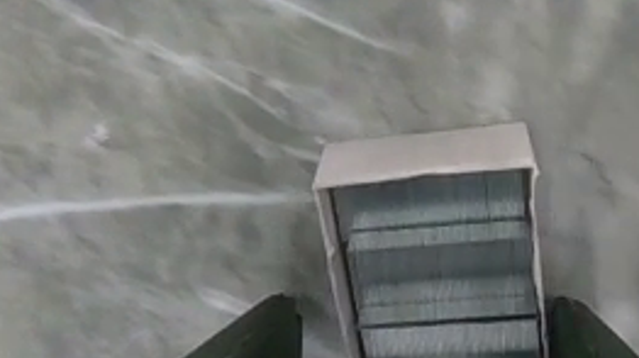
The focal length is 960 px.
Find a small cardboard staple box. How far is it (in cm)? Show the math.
Location: (428, 213)
Edge pixels: (337, 315), (543, 295)
Span in pixels = sqrt((543 - 337)^2 + (315 - 295)^2) = 207 px
Actual span: about 3.1 cm
Depth = focal length * actual span / span in pixels = 960 * 3.1 / 207 = 14.4 cm
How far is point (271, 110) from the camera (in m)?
0.138
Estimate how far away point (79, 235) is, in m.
0.146
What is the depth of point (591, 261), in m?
0.149
